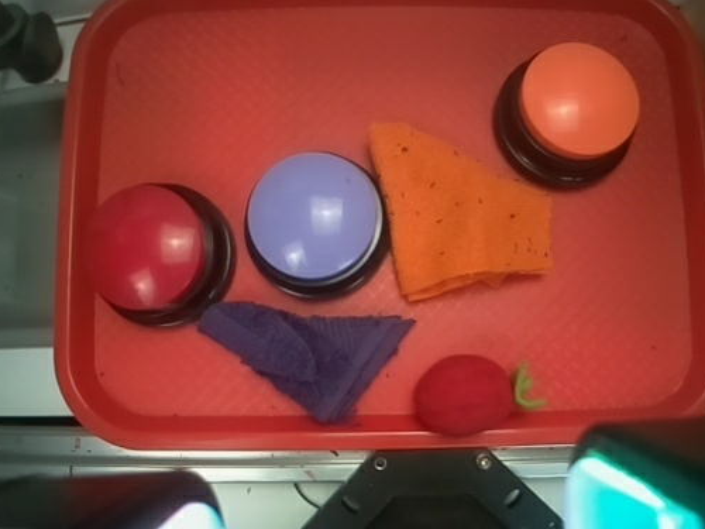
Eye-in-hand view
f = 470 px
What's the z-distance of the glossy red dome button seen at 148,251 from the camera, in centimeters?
It's roughly 24.8cm from the lens.
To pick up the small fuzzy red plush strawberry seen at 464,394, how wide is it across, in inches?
roughly 2.1in
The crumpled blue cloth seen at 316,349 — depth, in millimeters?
Approximately 268mm.
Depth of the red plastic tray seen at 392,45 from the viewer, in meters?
I'd say 0.289m.
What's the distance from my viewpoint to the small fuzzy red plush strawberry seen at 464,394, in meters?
It's 0.242m away.
